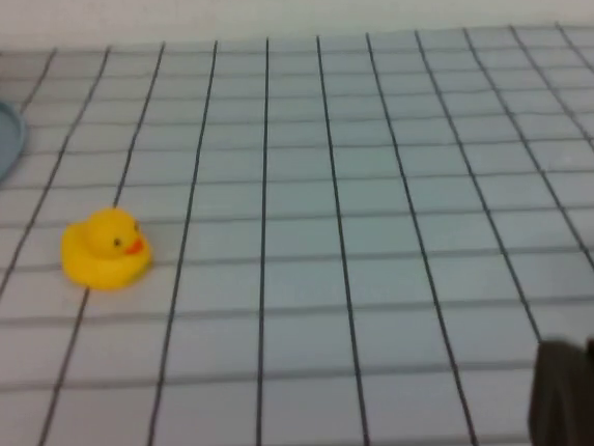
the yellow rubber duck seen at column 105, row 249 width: 4 centimetres
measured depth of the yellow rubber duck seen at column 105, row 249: 28 centimetres
